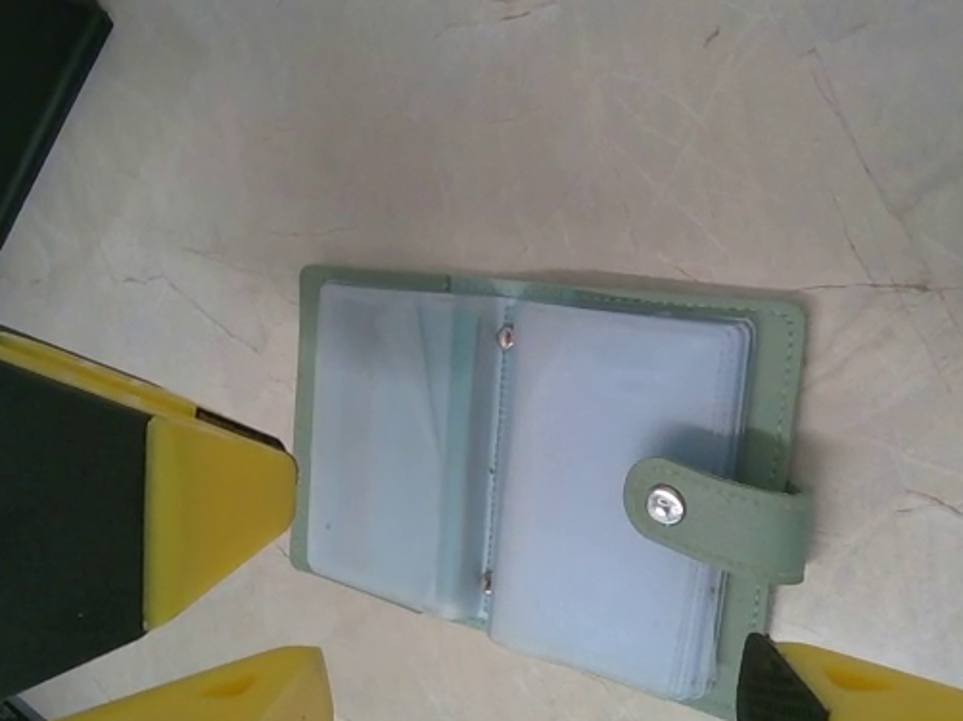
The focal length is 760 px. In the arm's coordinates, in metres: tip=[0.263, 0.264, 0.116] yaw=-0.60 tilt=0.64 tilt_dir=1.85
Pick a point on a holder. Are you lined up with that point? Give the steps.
Holder: pixel (536, 484)
Going straight down, the gripper lands at: (733, 528)
Offset right in the picture ≈ -0.054 m
Offset up in the picture ≈ 0.005 m
Picture right, in the arm's axes = (cos(yaw), sin(yaw)) = (cos(-0.60), sin(-0.60)) = (0.825, -0.565)
Picture up, in the arm's axes = (-sin(yaw), cos(yaw)) = (0.565, 0.825)
Move = offset right × picture right + offset up × picture up = -0.054 × (0.825, -0.565) + 0.005 × (0.565, 0.825) = (-0.042, 0.035) m
Target = tip + move = (0.263, 0.264) + (-0.042, 0.035) = (0.221, 0.299) m
Length of the move = √((-0.042)² + 0.035²) = 0.055 m
Lined up (within 0.02 m)? 0.055 ≥ 0.02, so no
